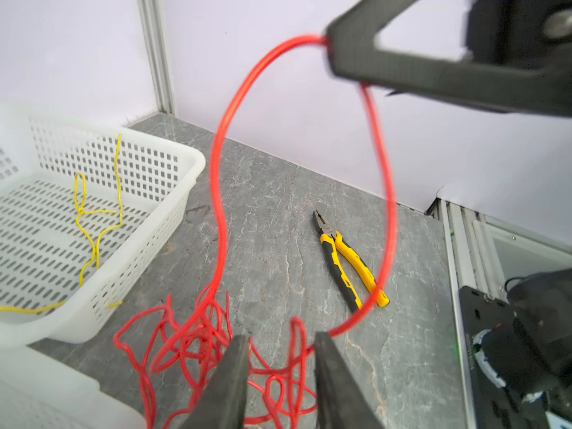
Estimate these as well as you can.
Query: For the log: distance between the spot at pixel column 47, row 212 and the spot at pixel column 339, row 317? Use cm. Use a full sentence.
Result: In the real scene, the spot at pixel column 47, row 212 and the spot at pixel column 339, row 317 are separated by 43.7cm, point to point.
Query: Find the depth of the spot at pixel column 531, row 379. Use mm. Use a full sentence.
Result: Measured from the camera, the spot at pixel column 531, row 379 is 258mm away.
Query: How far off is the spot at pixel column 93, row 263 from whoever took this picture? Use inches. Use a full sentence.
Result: The z-distance from the camera to the spot at pixel column 93, row 263 is 11.7in.
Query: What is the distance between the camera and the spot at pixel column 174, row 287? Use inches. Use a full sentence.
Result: The distance from the camera to the spot at pixel column 174, row 287 is 12.0in.
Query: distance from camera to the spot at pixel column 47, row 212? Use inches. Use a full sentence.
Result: In this image, the depth of the spot at pixel column 47, row 212 is roughly 13.3in.
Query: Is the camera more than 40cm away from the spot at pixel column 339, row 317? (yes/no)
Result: No.
